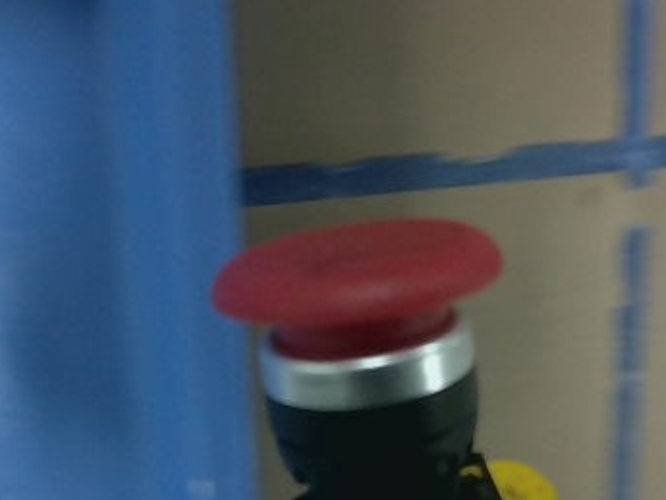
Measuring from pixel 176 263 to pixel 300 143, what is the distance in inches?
1.98

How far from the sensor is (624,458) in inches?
11.31

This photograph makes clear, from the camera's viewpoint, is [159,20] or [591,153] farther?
[591,153]

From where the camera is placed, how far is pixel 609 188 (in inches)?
10.72

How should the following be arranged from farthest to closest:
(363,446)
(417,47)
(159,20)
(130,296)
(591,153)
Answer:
(591,153) > (417,47) > (130,296) > (159,20) > (363,446)

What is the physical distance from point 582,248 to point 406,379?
175mm

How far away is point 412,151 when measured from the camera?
0.821 ft

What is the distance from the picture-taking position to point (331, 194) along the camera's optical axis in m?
0.243

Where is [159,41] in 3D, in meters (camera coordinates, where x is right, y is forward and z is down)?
(-0.038, 0.203, -0.046)

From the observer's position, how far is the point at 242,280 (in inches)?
4.67

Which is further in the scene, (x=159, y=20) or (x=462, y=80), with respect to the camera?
(x=462, y=80)

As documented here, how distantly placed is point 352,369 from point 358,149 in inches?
5.54

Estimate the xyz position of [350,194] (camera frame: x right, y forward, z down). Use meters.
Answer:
(0.005, 0.245, -0.015)

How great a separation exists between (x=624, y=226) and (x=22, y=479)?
188 mm

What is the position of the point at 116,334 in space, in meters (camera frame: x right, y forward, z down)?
(-0.055, 0.226, 0.022)

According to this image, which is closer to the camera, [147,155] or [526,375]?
[147,155]

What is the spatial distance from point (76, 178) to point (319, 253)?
0.374ft

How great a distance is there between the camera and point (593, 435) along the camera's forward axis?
11.09 inches

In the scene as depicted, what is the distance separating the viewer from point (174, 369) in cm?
21.6

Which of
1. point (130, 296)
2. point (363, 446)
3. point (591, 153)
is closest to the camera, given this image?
point (363, 446)

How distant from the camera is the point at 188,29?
0.662 feet

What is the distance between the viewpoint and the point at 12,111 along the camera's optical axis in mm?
213
